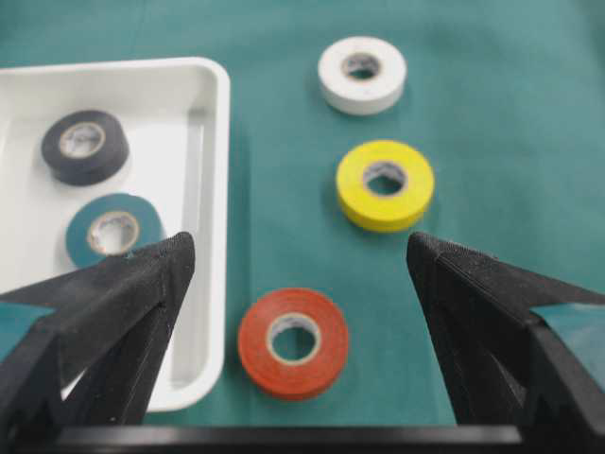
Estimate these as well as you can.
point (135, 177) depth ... 49.6 centimeters
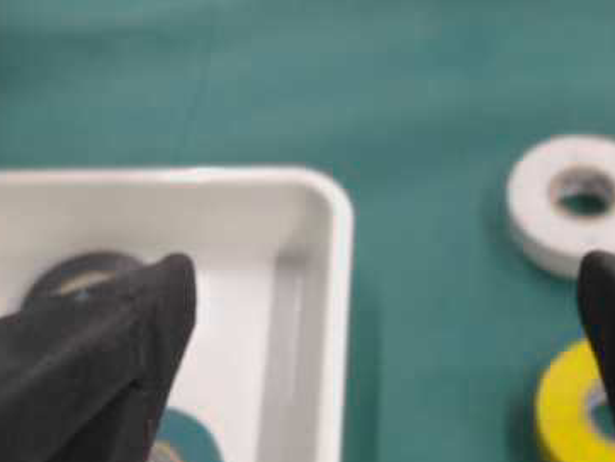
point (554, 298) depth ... 51.5 centimeters
